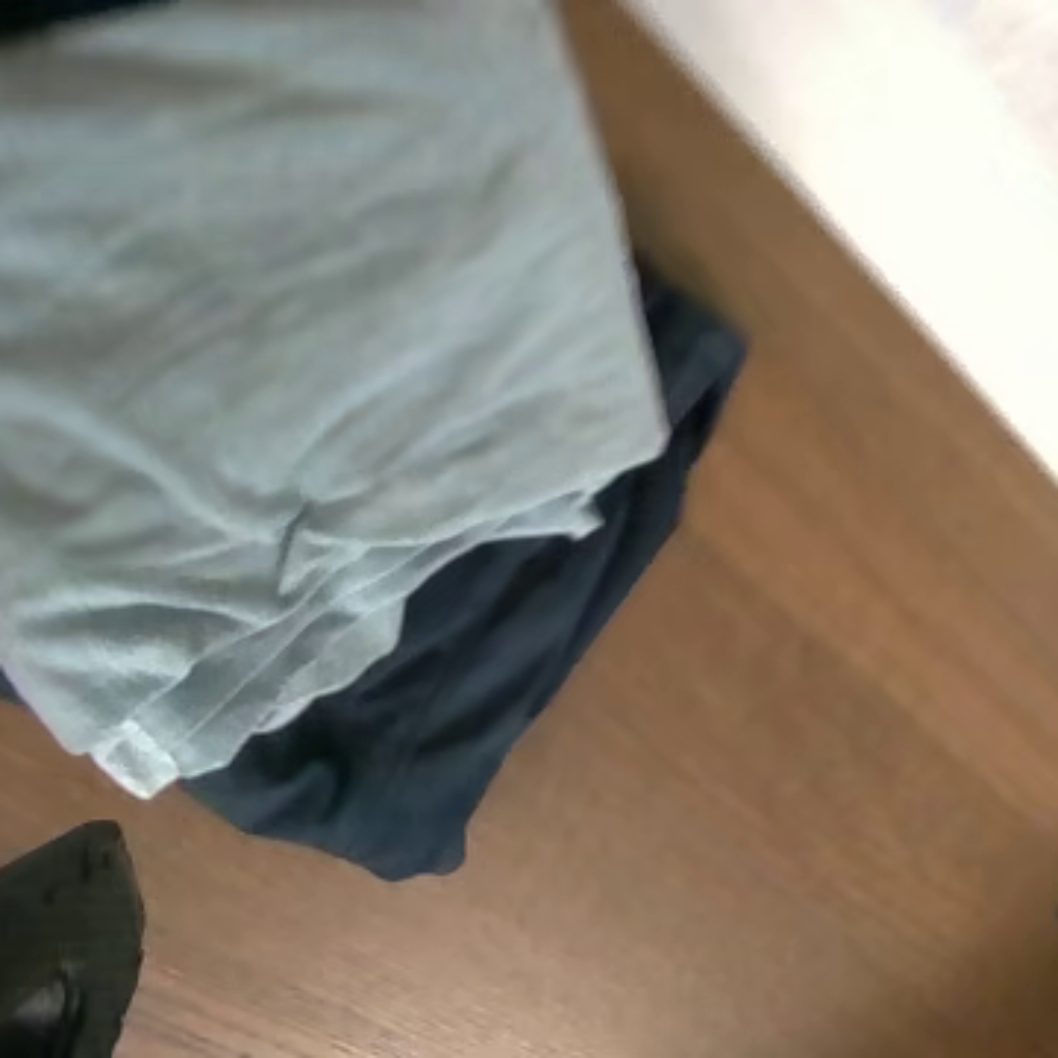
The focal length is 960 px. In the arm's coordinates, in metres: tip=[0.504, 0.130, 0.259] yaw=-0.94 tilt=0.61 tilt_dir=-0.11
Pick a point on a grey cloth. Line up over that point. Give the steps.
Grey cloth: pixel (204, 263)
Going straight down, the gripper lands at: (326, 647)
Error right in the picture: about -0.030 m
Error up in the picture: about 0.096 m
Picture right, in the arm's axes = (cos(yaw), sin(yaw)) = (cos(-0.94), sin(-0.94)) = (0.590, -0.808)
Picture up, in the arm's axes = (-sin(yaw), cos(yaw)) = (0.808, 0.590)
Move = error right * picture right + error up * picture up = -0.030 * (0.590, -0.808) + 0.096 * (0.808, 0.590) = (0.060, 0.081) m
Goal = tip + move = (0.504, 0.130) + (0.060, 0.081) = (0.564, 0.211) m
Length of the move = sqrt(0.060^2 + 0.081^2) = 0.101 m
Already lined up (within 0.02 m)? 0.101 >= 0.02, so no
